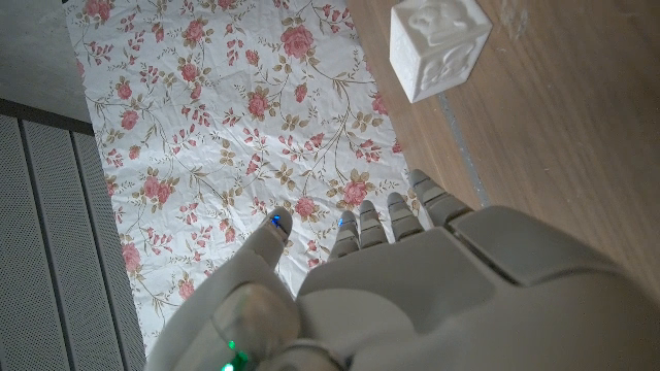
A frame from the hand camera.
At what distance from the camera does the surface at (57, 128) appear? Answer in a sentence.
The depth of the surface at (57, 128) is 120.8 centimetres.
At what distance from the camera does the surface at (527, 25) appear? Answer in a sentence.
The depth of the surface at (527, 25) is 13.5 centimetres.
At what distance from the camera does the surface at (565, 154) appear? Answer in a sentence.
The depth of the surface at (565, 154) is 13.9 centimetres.
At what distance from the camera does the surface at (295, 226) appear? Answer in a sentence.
The depth of the surface at (295, 226) is 56.2 centimetres.
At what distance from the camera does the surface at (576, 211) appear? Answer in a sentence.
The depth of the surface at (576, 211) is 14.5 centimetres.
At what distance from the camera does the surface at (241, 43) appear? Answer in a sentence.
The depth of the surface at (241, 43) is 61.8 centimetres.
